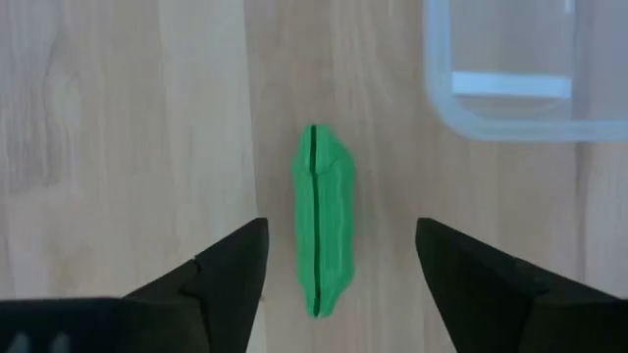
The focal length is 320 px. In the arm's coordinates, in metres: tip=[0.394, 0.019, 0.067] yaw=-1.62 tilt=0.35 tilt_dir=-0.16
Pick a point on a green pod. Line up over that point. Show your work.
Green pod: pixel (324, 167)
Where the gripper would land: (334, 219)
Gap right in the image ≈ -0.005 m
Gap up in the image ≈ 0.025 m
Image right, in the arm's axes = (cos(yaw), sin(yaw)) = (cos(-1.62), sin(-1.62)) = (-0.049, -0.999)
Image up, in the arm's axes = (-sin(yaw), cos(yaw)) = (0.999, -0.049)
Move = gap right · image right + gap up · image up = -0.005 · (-0.049, -0.999) + 0.025 · (0.999, -0.049) = (0.025, 0.004) m
Target = tip + move = (0.394, 0.019) + (0.025, 0.004) = (0.419, 0.023) m
Distance to move = √(0.025² + 0.004²) = 0.025 m
Already lined up (within 0.02 m)? 0.025 ≥ 0.02, so no
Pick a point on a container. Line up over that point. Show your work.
Container: pixel (526, 57)
Where the gripper would land: (334, 219)
Gap right in the image ≈ 0.111 m
Gap up in the image ≈ 0.088 m
Image right, in the arm's axes = (cos(yaw), sin(yaw)) = (cos(-1.62), sin(-1.62)) = (-0.049, -0.999)
Image up, in the arm's axes = (-sin(yaw), cos(yaw)) = (0.999, -0.049)
Move = gap right · image right + gap up · image up = 0.111 · (-0.049, -0.999) + 0.088 · (0.999, -0.049) = (0.082, -0.115) m
Target = tip + move = (0.394, 0.019) + (0.082, -0.115) = (0.476, -0.096) m
Distance to move = √(0.082² + (-0.115)²) = 0.141 m
Already lined up (within 0.02 m)? 0.141 ≥ 0.02, so no
